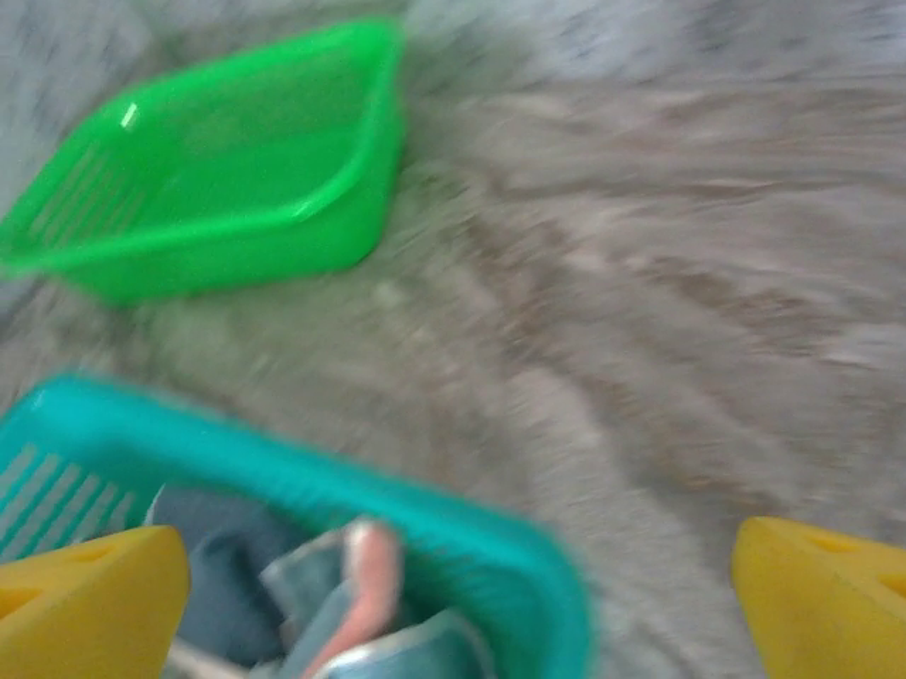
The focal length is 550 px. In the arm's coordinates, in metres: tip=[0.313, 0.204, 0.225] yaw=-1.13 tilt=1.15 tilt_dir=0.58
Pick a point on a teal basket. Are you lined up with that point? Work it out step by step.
Teal basket: pixel (89, 449)
Going straight down, the gripper lands at: (568, 657)
Error right in the image ≈ -0.279 m
Error up in the image ≈ 0.134 m
Image right, in the arm's axes = (cos(yaw), sin(yaw)) = (cos(-1.13), sin(-1.13)) = (0.427, -0.904)
Image up, in the arm's axes = (-sin(yaw), cos(yaw)) = (0.904, 0.427)
Move = error right × image right + error up × image up = -0.279 × (0.427, -0.904) + 0.134 × (0.904, 0.427) = (0.002, 0.309) m
New position = tip + move = (0.313, 0.204) + (0.002, 0.309) = (0.315, 0.513) m
Length of the move = √(0.002² + 0.309²) = 0.309 m
Lined up (within 0.02 m)? 0.309 ≥ 0.02, so no
